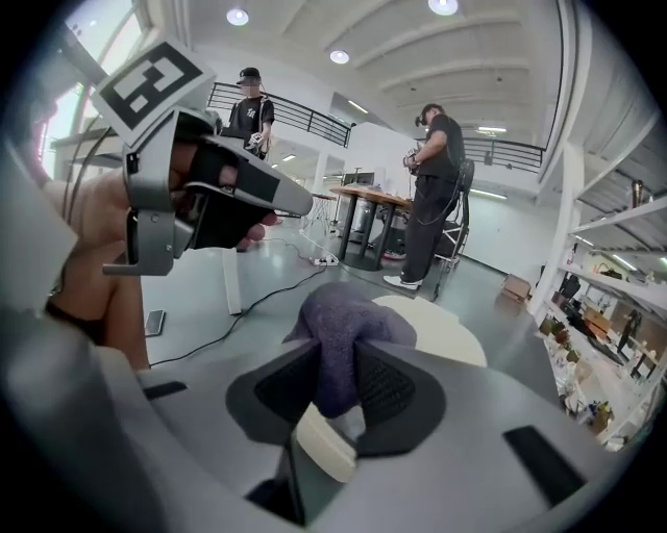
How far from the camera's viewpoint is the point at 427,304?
296 millimetres

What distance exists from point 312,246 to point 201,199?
196.0 centimetres

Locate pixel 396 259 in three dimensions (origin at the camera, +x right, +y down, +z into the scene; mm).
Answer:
(924, -23, 2273)

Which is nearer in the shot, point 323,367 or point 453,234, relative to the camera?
point 323,367

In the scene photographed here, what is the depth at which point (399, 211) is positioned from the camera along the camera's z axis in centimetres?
202.6

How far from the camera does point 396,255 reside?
2.206 metres

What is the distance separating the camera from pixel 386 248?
222.9cm

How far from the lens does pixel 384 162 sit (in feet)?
12.468

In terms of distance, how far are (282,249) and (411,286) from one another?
4.487ft

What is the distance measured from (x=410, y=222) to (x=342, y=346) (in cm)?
131.5

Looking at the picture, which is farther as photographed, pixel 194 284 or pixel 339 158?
pixel 339 158

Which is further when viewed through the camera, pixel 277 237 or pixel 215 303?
pixel 277 237

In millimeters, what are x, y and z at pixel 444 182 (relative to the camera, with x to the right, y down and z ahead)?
(789, -569, 930)

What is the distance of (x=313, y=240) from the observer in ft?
7.645

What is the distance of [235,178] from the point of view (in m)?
0.092

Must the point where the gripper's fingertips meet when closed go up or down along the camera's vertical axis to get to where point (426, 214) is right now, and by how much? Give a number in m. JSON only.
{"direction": "up", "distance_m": 0.406}

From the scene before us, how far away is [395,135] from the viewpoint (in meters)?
3.413

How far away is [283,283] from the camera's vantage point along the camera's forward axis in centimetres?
103.7

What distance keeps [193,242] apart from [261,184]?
3.66 inches

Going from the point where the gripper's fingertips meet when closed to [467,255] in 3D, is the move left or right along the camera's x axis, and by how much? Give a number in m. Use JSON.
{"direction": "right", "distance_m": 4.302}

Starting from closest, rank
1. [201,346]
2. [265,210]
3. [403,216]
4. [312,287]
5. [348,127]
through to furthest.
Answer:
[265,210], [201,346], [312,287], [403,216], [348,127]

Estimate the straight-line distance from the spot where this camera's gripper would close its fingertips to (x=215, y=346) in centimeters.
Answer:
64.0

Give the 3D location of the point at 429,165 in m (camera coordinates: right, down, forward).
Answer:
(0.708, -0.722, 0.962)

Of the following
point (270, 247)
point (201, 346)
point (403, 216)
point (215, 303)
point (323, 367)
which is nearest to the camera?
point (323, 367)

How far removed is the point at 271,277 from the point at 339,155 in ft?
18.011

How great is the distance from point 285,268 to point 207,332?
31.54 inches

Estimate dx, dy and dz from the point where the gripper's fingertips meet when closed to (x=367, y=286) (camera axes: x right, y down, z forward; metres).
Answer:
(0.267, 0.153, 1.136)
